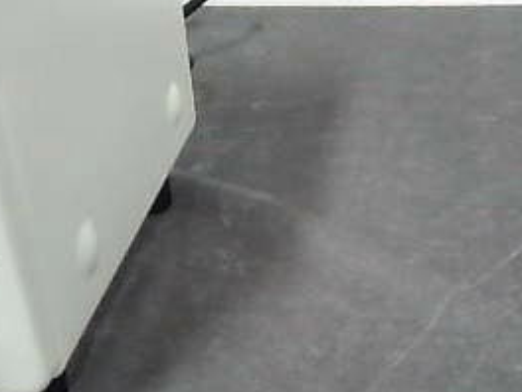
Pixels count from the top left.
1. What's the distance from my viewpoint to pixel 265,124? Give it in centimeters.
52.4 centimeters
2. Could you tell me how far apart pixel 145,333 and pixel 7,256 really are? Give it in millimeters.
107 millimeters
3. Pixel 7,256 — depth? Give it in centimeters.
25.4 centimeters
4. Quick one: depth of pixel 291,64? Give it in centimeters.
60.6 centimeters
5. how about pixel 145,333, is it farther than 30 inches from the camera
no
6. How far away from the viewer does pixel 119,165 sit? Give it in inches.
13.3 inches
